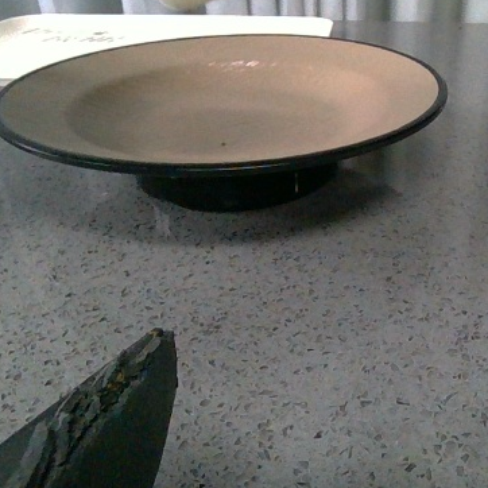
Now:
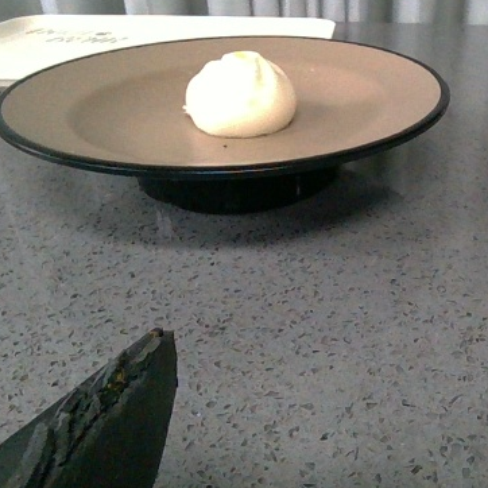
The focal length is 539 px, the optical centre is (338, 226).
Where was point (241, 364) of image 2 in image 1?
[236, 363]
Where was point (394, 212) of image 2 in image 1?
[390, 210]
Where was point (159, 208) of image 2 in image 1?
[155, 206]
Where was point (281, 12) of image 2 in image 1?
[279, 11]
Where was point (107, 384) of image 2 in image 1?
on the gripper
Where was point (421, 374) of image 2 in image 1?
[415, 372]
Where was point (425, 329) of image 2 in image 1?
[420, 327]
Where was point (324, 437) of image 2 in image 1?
[318, 435]
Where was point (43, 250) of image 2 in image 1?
[38, 249]
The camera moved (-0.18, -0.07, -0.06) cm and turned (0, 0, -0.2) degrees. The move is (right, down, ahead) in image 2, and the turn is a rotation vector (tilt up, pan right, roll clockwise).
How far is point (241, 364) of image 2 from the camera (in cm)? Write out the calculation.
Same point in image 1: (236, 363)
Lens distortion: small
Without the rotation = (236, 363) rotated by (0, 0, 0.2) degrees = (236, 363)
Shift in x = 236 - 241 = -5 px, too small to triangulate
Depth by eye: about 17.2 cm
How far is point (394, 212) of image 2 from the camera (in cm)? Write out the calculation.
Same point in image 1: (390, 210)
Lens distortion: small
Without the rotation = (390, 210) rotated by (0, 0, 0.2) degrees = (390, 210)
Shift in x = 390 - 394 = -4 px, too small to triangulate
Depth by eye: about 26.0 cm
